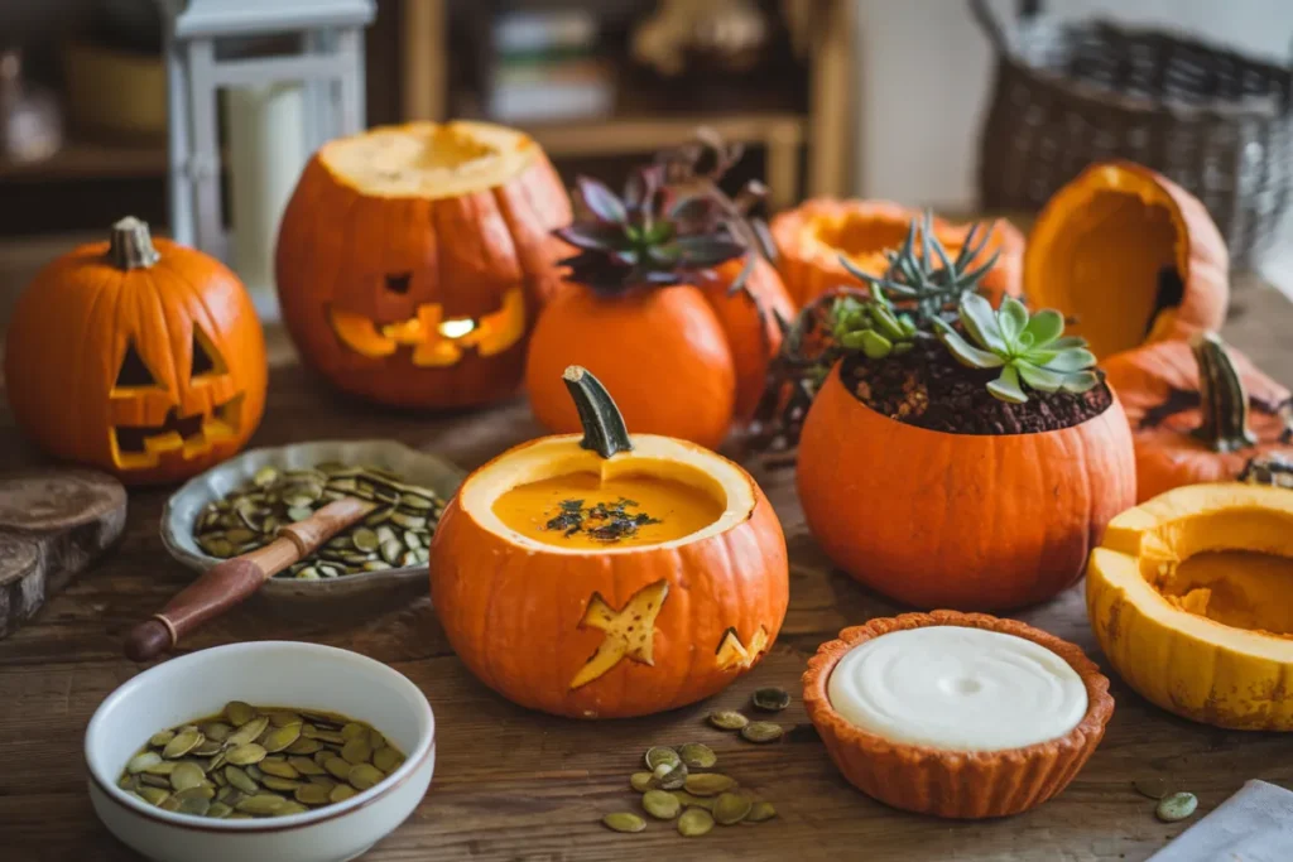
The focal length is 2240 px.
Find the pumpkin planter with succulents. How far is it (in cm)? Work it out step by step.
Position in the image: (957, 439)
Edges: (860, 273), (1051, 595)
Apparent size = √((1051 − 860)² + (595 − 273)²) = 374 px
Real size ≈ 19.9 cm
Distance = focal length × real size / apparent size = 2240 × 19.9 / 374 = 119.2 cm
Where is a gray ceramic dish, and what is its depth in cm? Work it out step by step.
Position in the image: (293, 461)
Edges: (162, 523), (451, 496)
Apparent size = √((451 − 162)² + (523 − 496)²) = 290 px
Real size ≈ 16.5 cm
Distance = focal length × real size / apparent size = 2240 × 16.5 / 290 = 127.4 cm
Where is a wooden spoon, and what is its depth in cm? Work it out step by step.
Position in the image: (239, 578)
Edges: (125, 653), (366, 500)
Apparent size = √((366 − 125)² + (653 − 500)²) = 285 px
Real size ≈ 14.4 cm
Distance = focal length × real size / apparent size = 2240 × 14.4 / 285 = 113.2 cm
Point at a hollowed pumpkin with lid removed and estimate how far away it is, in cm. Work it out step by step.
Position in the image: (609, 571)
Edges: (431, 564), (788, 576)
Apparent size = √((788 − 431)² + (576 − 564)²) = 357 px
Real size ≈ 17.8 cm
Distance = focal length × real size / apparent size = 2240 × 17.8 / 357 = 111.7 cm
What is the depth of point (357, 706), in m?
1.089
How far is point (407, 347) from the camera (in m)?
1.405
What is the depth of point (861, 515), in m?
1.202
